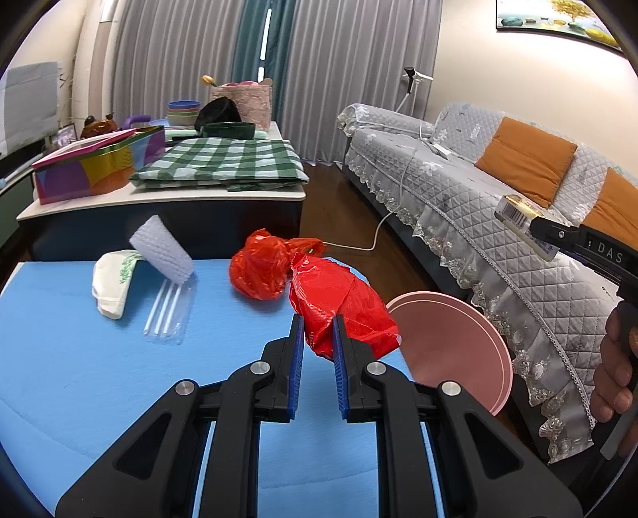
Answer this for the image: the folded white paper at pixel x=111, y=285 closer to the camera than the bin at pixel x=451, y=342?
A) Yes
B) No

A

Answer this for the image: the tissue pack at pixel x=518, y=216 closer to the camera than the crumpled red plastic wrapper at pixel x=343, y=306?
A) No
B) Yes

A

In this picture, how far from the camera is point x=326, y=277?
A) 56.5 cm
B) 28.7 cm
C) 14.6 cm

C

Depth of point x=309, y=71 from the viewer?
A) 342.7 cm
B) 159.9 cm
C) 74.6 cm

B

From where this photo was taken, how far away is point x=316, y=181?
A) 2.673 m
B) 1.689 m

B

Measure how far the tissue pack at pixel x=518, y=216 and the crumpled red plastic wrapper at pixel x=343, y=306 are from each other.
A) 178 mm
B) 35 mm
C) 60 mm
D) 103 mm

A

